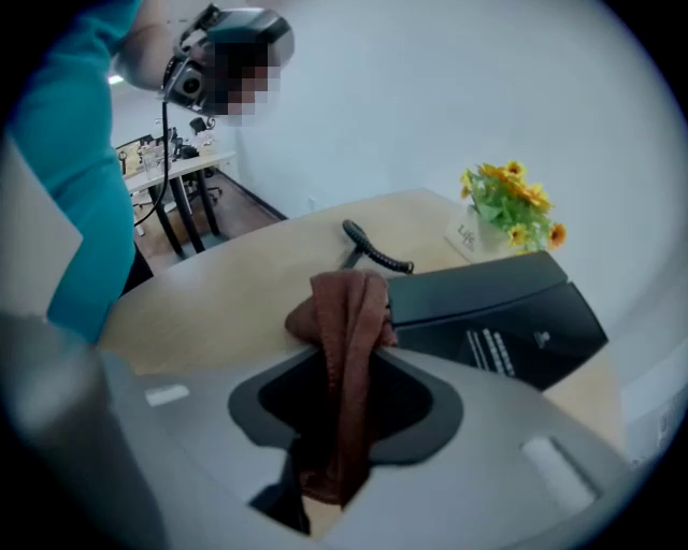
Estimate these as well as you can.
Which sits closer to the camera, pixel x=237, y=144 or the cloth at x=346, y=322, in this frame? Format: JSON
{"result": "cloth at x=346, y=322"}
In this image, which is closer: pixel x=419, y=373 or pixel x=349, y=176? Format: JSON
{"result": "pixel x=419, y=373"}
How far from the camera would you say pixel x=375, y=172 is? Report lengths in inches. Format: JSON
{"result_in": 30.1}
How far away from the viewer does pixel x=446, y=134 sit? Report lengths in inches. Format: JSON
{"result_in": 18.1}
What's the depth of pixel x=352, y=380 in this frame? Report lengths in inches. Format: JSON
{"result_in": 3.6}
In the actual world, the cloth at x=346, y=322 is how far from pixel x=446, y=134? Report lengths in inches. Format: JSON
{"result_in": 30.7}
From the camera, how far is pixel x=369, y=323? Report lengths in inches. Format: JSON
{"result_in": 3.8}
